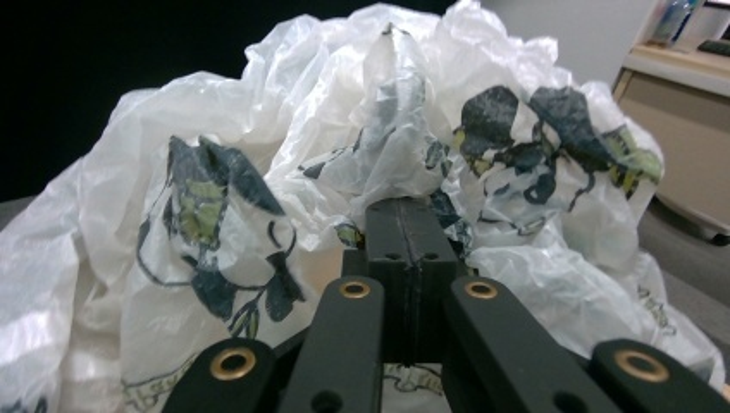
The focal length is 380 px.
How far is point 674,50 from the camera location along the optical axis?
120.5cm

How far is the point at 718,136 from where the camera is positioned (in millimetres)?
1117

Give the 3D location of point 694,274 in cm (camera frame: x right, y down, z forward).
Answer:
(128.0, 26.6, 143.8)

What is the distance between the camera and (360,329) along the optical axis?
0.061m

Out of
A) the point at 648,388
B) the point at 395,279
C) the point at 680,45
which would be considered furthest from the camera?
the point at 680,45

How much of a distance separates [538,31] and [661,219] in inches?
41.75

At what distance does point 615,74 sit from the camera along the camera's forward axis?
1267mm

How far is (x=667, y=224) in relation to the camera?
168.8 centimetres

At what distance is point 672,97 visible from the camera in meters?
1.178

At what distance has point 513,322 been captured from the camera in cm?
6.2

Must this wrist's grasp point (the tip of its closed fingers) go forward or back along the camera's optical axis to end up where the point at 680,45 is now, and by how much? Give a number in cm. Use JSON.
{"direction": "forward", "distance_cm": 113.6}

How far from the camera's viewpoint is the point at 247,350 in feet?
0.193

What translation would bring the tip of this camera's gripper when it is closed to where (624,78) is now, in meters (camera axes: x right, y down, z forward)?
(0.877, -0.442, 1.151)

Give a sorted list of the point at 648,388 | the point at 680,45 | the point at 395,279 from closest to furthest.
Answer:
the point at 648,388 < the point at 395,279 < the point at 680,45

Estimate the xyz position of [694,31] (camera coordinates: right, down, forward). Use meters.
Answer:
(1.143, -0.603, 1.288)

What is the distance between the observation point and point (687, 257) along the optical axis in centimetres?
151.6

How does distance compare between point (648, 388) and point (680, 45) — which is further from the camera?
point (680, 45)

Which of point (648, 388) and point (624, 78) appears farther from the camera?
point (624, 78)

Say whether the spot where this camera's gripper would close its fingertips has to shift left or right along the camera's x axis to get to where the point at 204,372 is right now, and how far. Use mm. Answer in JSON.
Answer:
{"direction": "left", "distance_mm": 32}

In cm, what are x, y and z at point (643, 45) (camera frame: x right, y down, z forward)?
(92.5, -53.2, 123.0)

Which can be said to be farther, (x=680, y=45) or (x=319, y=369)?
(x=680, y=45)

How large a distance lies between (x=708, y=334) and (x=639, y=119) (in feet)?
2.430

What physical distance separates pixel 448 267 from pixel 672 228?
6.907ft

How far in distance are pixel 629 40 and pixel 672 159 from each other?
1.363 feet

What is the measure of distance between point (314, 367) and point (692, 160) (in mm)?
1557

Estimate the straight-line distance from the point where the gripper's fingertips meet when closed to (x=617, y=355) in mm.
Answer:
66

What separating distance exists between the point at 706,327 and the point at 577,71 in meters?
0.973
